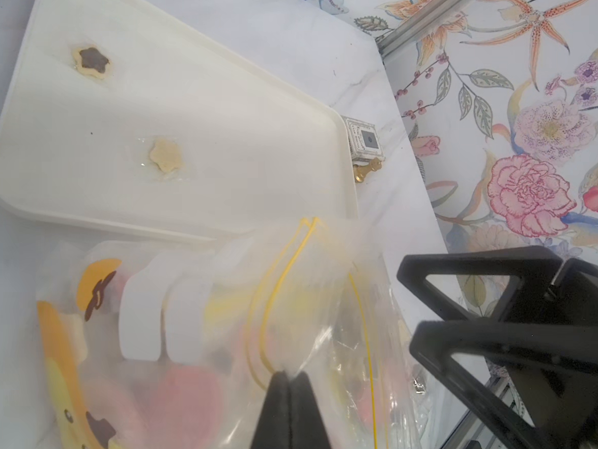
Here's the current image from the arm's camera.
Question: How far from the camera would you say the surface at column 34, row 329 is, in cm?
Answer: approximately 22.6 centimeters

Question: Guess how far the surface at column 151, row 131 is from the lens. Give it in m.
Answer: approximately 0.314 meters

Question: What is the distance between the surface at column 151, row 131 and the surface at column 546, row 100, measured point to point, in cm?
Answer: approximately 69.3 centimeters

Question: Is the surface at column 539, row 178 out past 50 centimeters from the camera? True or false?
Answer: true

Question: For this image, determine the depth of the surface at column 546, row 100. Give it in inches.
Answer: approximately 24.9 inches

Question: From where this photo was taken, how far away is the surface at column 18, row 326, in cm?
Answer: approximately 22.1 centimeters

